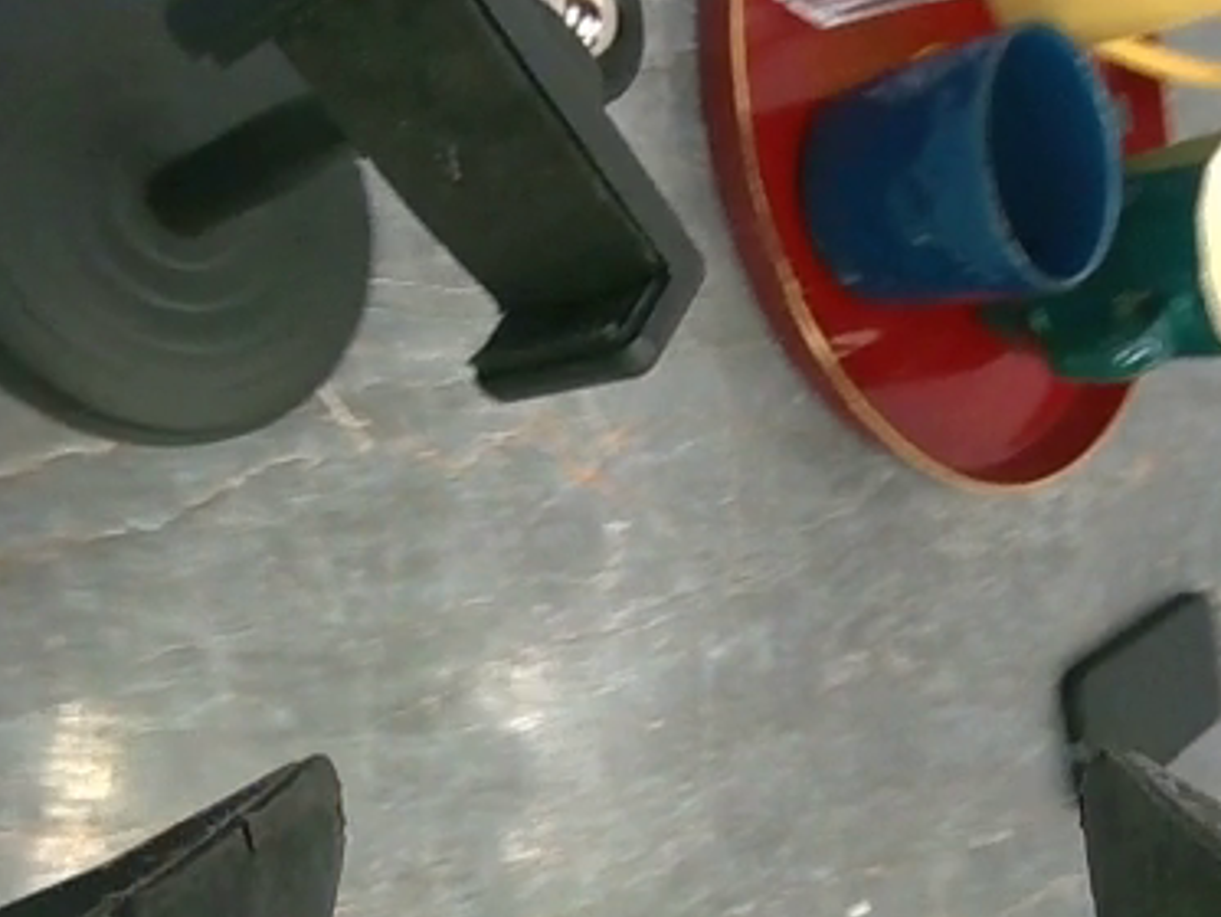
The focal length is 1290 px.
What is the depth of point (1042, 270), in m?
0.46
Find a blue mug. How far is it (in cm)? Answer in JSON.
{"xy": [964, 171], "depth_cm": 40.9}
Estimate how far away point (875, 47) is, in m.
0.50
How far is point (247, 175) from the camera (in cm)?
26.7
